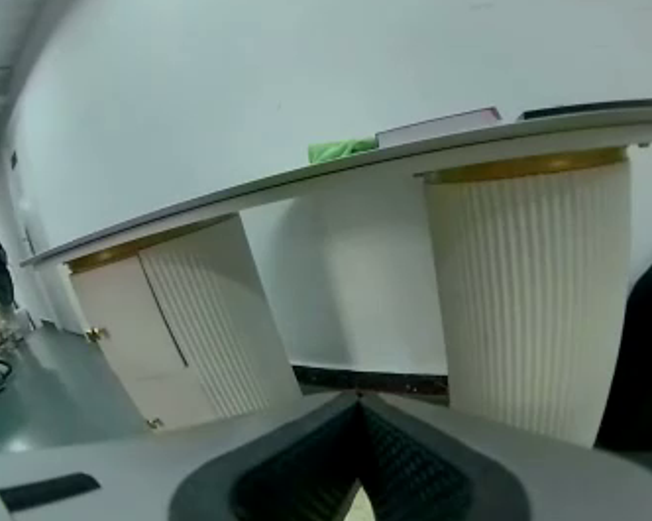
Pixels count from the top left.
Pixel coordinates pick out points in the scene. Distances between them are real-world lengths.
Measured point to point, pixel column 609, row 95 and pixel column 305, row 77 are 0.739 m apart.
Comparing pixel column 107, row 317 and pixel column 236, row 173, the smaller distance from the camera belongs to pixel column 107, row 317.
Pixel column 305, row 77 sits 0.717 m from the camera.
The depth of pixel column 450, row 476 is 0.059 m.
